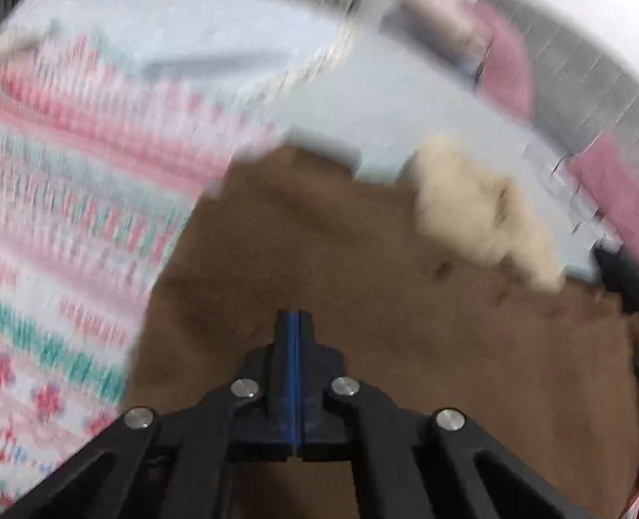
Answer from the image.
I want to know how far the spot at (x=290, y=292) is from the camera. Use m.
0.187
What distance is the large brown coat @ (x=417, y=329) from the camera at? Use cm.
20.6
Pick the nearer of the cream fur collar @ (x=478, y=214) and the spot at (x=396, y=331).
spot at (x=396, y=331)
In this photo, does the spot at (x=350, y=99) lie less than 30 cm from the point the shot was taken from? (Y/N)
N
